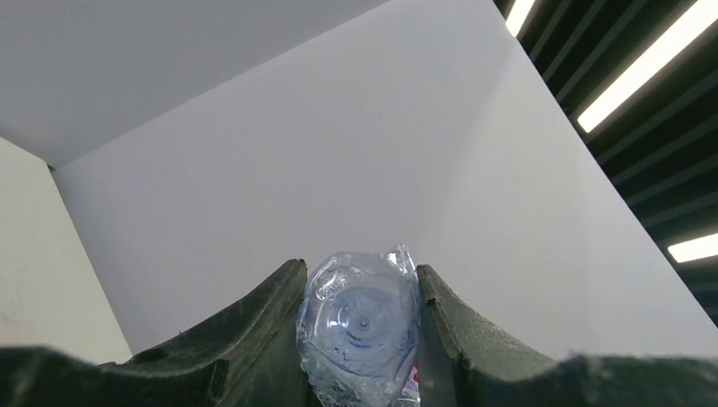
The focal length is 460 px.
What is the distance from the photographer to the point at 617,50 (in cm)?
232.7

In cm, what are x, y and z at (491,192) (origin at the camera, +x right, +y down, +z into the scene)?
(25.2, -2.1, 85.6)

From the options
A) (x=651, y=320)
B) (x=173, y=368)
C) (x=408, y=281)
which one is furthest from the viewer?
(x=651, y=320)

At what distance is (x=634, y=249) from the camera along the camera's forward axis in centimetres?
82.9

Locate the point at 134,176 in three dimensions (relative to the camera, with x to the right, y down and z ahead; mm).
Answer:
(-420, -50, 865)

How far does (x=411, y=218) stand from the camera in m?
0.84

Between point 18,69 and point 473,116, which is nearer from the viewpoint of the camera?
point 18,69

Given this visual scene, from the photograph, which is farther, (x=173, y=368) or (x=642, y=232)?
(x=642, y=232)

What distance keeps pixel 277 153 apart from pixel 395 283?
2.566ft

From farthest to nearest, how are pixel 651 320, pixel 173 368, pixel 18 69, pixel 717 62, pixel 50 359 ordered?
pixel 717 62 → pixel 651 320 → pixel 18 69 → pixel 173 368 → pixel 50 359

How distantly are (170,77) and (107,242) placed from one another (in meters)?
0.32

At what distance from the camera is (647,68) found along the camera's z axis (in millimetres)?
2110

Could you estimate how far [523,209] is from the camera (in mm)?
846

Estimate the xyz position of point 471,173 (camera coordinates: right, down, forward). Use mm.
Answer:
(216, -57, 866)

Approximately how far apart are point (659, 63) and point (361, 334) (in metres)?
2.47

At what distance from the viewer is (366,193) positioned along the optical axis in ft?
2.80

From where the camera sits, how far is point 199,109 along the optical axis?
90.5 centimetres

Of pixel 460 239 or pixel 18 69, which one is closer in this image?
pixel 18 69

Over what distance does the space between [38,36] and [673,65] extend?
232.4 centimetres

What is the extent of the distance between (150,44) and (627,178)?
2.54 meters

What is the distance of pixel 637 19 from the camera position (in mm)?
2130

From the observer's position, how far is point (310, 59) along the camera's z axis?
36.89 inches

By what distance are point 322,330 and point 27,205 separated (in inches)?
29.21
